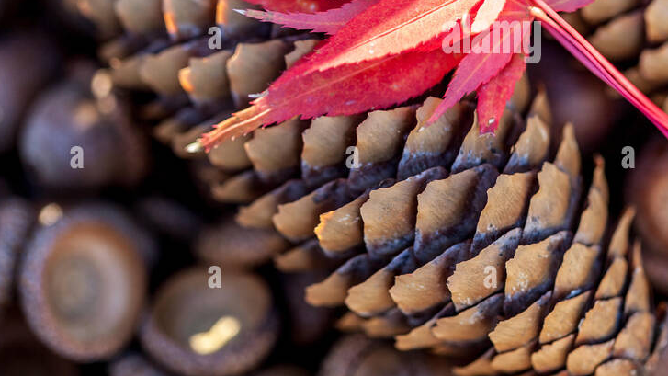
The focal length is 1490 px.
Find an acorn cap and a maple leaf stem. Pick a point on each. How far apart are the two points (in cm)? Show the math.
Acorn cap: pixel (84, 282), depth ≈ 17.2 cm
Maple leaf stem: pixel (659, 118), depth ≈ 14.3 cm
Difference in the image plane ≈ 6.6 cm
Depth difference = 17.2 − 14.3 = 2.9 cm
Total distance = √(difference in the image plane² + depth difference²) = √(6.6² + 2.9²) = 7.2 cm
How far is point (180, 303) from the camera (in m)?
0.176
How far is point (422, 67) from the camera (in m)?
0.143
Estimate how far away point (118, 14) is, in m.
0.157
